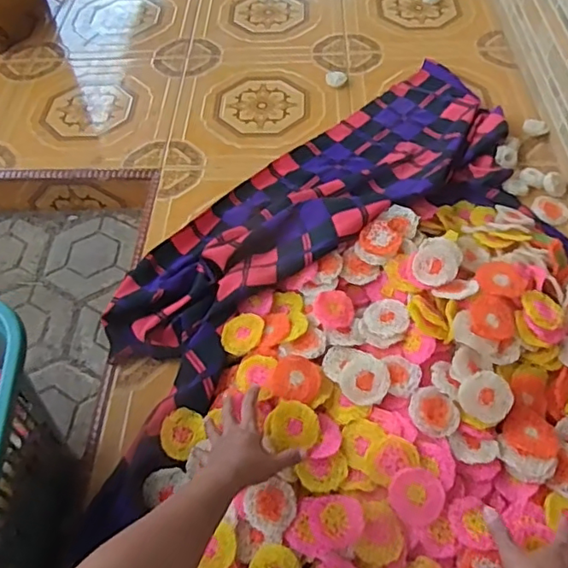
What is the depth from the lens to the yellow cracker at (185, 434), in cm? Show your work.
Edge pixels: (182, 407), (182, 461)
Real size across the line of sight ≈ 7.5 cm
Size in pixels = 461 - 407 = 54 px
Focal length ≈ 560 px
Distance = focal length · real size / size in pixels = 560 · 7.5 / 54 = 77.8 cm
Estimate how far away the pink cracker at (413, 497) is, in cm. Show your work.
Edge pixels: (416, 467), (416, 527)
Real size across the line of sight ≈ 7.2 cm
Size in pixels = 527 - 467 = 60 px
Distance = focal length · real size / size in pixels = 560 · 7.2 / 60 = 67.2 cm
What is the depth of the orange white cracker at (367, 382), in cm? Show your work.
Edge pixels: (360, 351), (360, 405)
Real size across the line of sight ≈ 7.4 cm
Size in pixels = 405 - 351 = 54 px
Distance = focal length · real size / size in pixels = 560 · 7.4 / 54 = 76.7 cm
